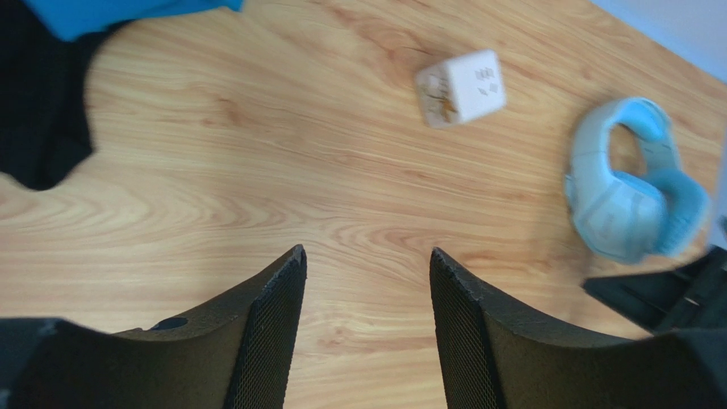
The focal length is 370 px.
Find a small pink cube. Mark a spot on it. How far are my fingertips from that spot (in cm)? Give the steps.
Where the fingertips would meet: pixel (366, 255), depth ~ 14.9 cm
Small pink cube: pixel (461, 87), depth ~ 32.2 cm
Ahead = object depth - fingertip depth = 32.2 - 14.9 = 17.3 cm
Right of the fingertips ~ 8.2 cm
Down from the fingertips ~ -12.5 cm
Distance = sqrt(ahead**2 + right**2 + down**2) = sqrt(17.3**2 + 8.2**2 + (-12.5)**2) = 22.9 cm
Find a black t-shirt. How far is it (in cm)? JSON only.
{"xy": [38, 111], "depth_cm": 22.5}
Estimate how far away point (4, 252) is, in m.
0.242
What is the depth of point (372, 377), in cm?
37.8
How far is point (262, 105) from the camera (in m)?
0.305
